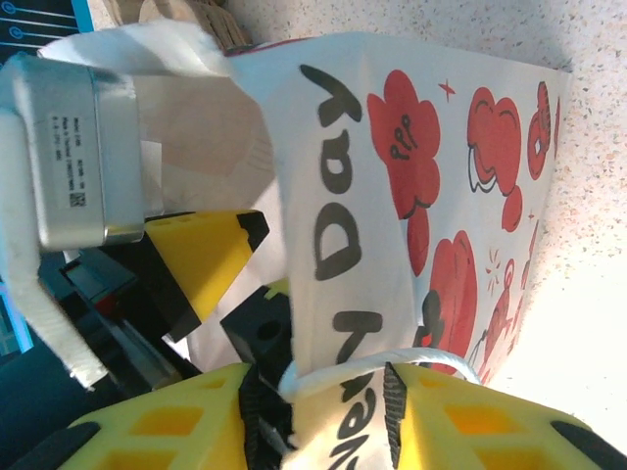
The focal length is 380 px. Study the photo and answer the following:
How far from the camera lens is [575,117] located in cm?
24.8

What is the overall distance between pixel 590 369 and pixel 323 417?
27.9 centimetres

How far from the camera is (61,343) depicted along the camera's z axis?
0.339ft

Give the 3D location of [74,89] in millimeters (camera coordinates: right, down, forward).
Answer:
(-55, -34, 86)

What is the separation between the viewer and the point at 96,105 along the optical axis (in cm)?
9.0

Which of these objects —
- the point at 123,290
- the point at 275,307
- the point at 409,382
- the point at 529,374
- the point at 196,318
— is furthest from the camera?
the point at 529,374

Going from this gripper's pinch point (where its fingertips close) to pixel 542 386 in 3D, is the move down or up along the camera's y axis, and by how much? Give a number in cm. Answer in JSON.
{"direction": "down", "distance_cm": 8.4}

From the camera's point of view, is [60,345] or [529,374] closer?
[60,345]

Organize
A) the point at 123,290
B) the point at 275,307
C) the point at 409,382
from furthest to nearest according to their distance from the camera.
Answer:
the point at 123,290
the point at 275,307
the point at 409,382

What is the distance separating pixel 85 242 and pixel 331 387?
0.229 feet

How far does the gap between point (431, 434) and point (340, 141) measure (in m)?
0.062

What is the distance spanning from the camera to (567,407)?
29.7 cm

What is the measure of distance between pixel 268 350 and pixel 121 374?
45mm

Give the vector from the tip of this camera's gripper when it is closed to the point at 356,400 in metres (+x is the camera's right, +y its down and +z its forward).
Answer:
(0.009, 0.007, 0.006)

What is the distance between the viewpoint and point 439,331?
0.137 m

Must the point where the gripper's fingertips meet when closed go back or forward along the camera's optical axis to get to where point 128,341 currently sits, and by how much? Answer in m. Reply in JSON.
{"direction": "forward", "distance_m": 0.018}

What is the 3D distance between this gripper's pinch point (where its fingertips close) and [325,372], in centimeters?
0.8

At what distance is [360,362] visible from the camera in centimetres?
9.2

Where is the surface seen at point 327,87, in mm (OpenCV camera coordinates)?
(3, -34, 86)

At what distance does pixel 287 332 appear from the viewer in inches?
3.68

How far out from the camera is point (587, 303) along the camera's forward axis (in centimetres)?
27.0

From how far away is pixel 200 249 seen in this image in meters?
0.185

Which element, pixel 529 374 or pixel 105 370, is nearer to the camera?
pixel 105 370

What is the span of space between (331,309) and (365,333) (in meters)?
0.014

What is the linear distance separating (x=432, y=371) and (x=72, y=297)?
0.120 m

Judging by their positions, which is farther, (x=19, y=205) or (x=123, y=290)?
(x=123, y=290)

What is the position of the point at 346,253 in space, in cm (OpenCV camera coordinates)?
(0.7, 0.3, 9.0)
